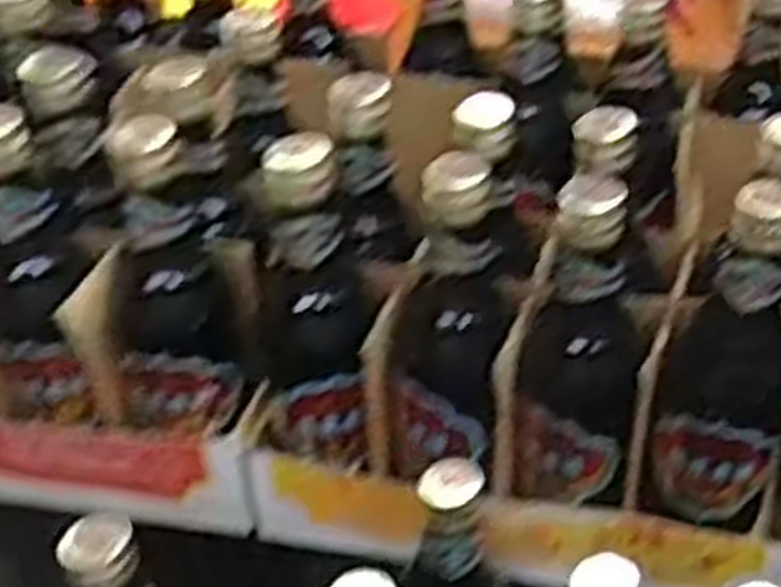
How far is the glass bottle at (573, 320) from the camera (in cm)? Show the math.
Endpoints: (613, 177), (557, 502)
True size ≈ 17.0 cm
Size in pixels = √((613 − 557)² + (502 − 177)²) = 330 px
Focal length ≈ 1170 px
Distance from the camera = focal length × true size ÷ size in pixels = 1170 × 17.0 ÷ 330 = 60.3 cm
